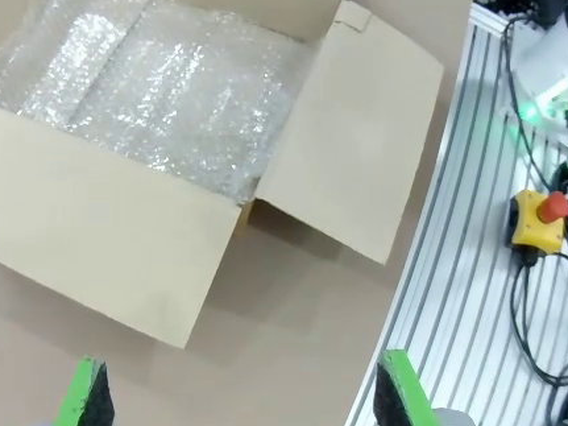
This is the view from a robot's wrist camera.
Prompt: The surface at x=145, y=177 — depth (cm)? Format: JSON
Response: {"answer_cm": 36.7}

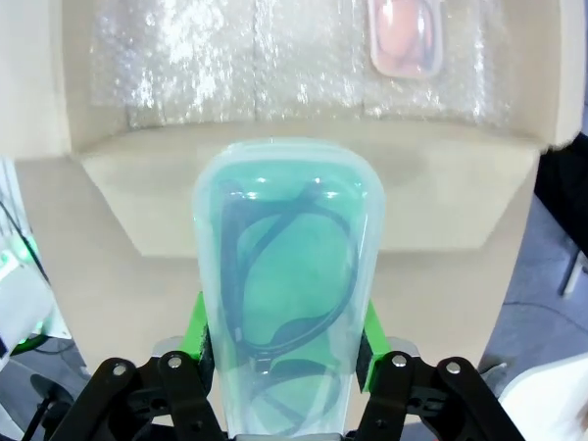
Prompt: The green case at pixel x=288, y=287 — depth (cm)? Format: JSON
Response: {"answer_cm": 11.6}

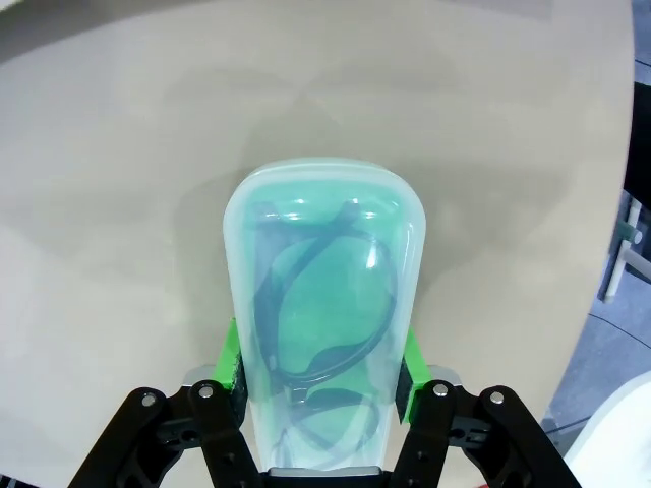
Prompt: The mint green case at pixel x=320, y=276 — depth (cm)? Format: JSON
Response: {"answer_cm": 11.4}

